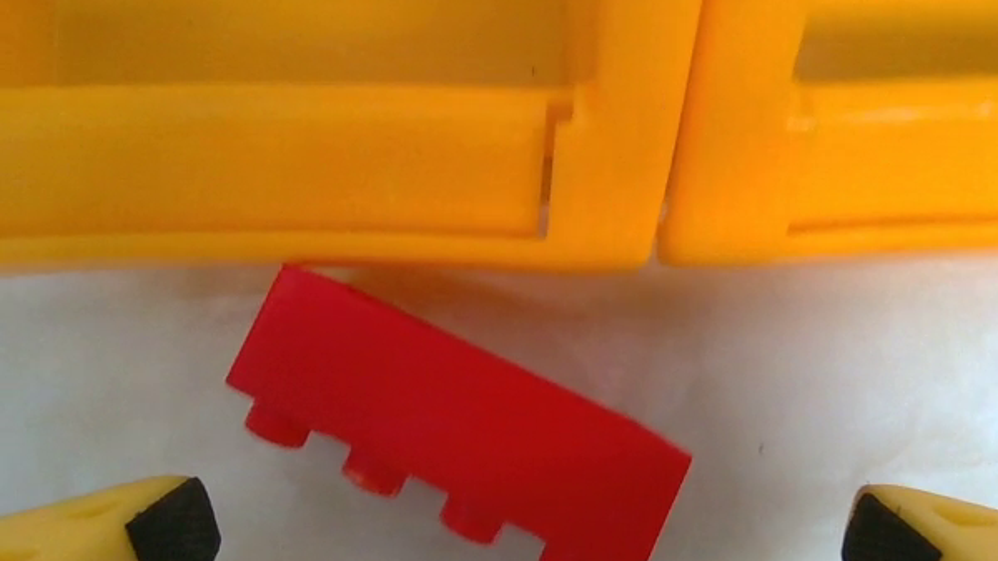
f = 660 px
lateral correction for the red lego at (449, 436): left
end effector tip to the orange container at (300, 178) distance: 2 inches
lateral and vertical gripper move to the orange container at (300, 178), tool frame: left: 1 inch; up: 2 inches
